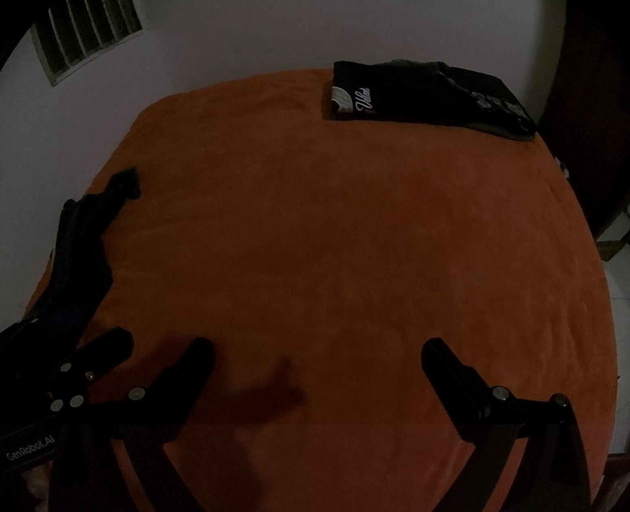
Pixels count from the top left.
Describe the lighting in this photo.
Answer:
Dim, with dark shadows
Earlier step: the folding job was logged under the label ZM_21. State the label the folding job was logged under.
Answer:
The folding job was logged under the label ZM_21.
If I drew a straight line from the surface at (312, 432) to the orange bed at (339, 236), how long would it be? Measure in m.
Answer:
0.235 m
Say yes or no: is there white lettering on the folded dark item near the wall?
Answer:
Yes
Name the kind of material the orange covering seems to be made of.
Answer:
Soft, plush fabric
